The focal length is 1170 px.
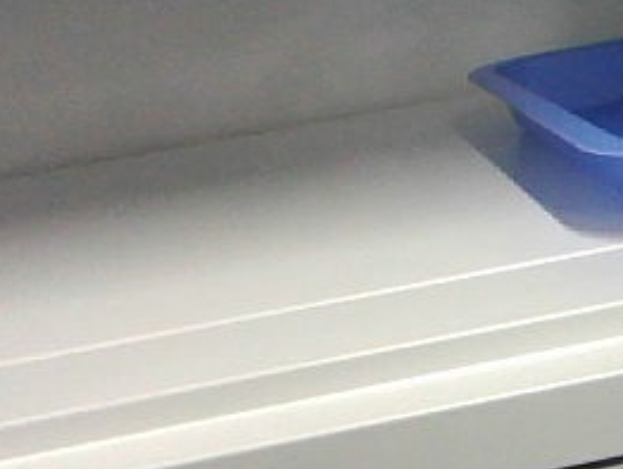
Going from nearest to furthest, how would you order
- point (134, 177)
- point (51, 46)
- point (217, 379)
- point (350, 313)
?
1. point (217, 379)
2. point (350, 313)
3. point (134, 177)
4. point (51, 46)

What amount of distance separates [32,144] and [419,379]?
17.70 inches

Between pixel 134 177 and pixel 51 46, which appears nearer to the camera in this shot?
pixel 134 177

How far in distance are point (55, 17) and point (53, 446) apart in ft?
1.411

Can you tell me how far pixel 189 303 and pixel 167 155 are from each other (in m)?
0.294

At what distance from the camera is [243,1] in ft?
2.327

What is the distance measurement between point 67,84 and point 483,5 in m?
0.255

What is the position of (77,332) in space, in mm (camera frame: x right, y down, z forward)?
(-79, 33, 403)

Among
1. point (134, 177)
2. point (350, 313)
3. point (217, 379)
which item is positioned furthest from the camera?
point (134, 177)

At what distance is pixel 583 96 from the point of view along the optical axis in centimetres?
60.1

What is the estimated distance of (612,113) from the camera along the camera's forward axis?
0.573 m

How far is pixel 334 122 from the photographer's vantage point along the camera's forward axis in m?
0.708

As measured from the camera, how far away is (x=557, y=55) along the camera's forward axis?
0.602 metres

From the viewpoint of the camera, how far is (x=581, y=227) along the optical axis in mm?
409

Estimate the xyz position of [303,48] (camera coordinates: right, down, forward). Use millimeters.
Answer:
(-5, -112, 718)

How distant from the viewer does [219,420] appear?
1.053 ft

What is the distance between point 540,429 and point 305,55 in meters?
0.447

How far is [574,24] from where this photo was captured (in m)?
0.727

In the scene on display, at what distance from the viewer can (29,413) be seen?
0.336 m

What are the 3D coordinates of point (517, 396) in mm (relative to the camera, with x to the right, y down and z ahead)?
(54, 42, 304)

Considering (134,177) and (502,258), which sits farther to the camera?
(134,177)
